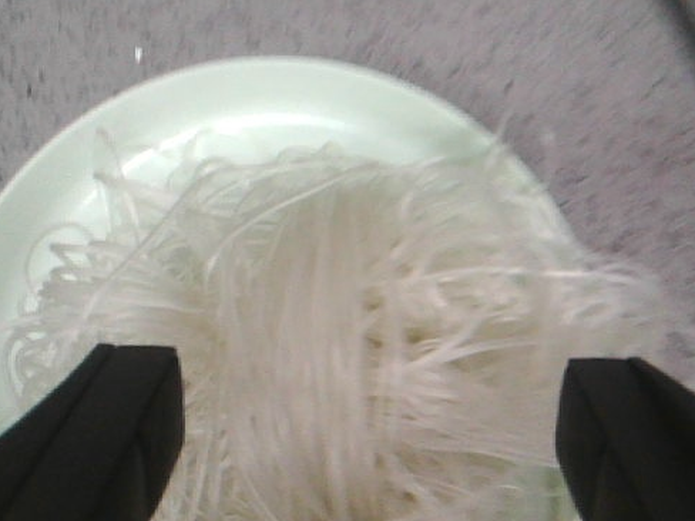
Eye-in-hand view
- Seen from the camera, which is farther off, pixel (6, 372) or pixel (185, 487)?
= pixel (6, 372)
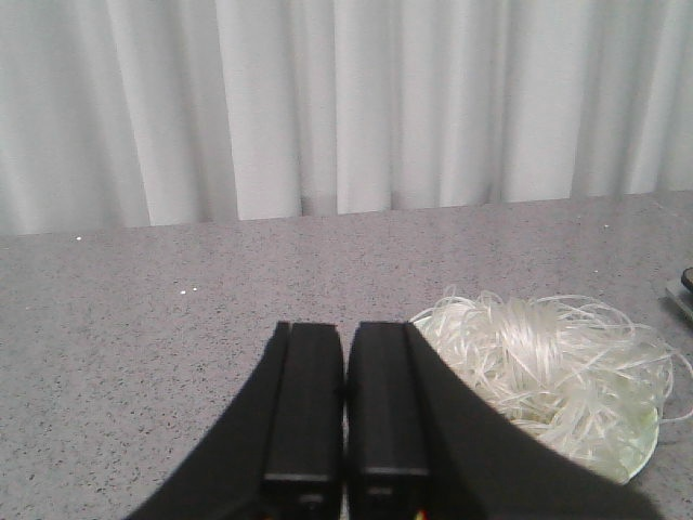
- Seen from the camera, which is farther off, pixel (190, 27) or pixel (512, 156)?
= pixel (512, 156)
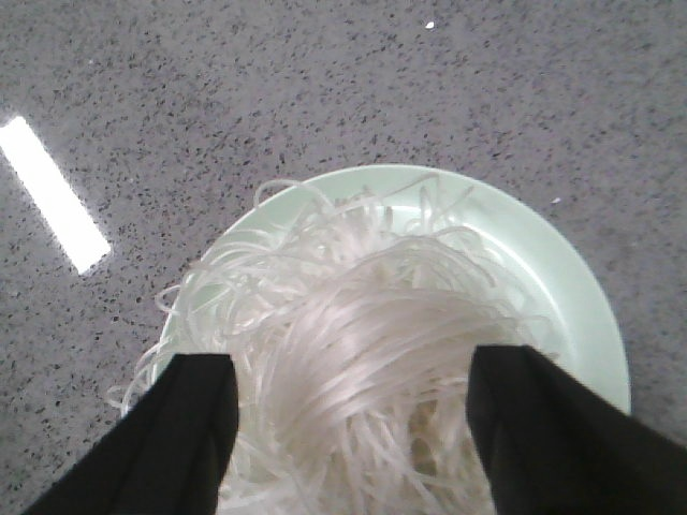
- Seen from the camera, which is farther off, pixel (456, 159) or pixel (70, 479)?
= pixel (456, 159)
